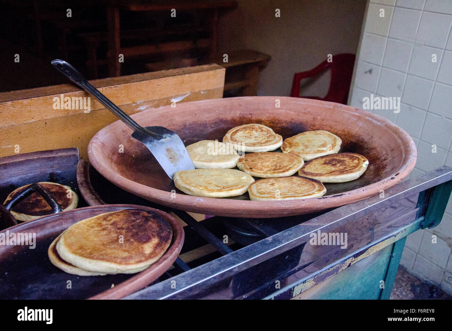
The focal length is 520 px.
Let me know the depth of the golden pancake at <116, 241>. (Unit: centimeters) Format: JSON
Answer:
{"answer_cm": 70.8}
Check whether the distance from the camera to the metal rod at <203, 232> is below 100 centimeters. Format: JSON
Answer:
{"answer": true}
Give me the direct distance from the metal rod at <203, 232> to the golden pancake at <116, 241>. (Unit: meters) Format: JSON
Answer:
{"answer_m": 0.148}
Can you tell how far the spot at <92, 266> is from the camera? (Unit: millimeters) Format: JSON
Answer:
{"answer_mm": 672}
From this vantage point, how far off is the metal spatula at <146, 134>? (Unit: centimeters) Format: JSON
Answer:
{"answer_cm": 91.2}
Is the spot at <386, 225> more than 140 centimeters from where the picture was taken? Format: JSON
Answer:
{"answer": false}
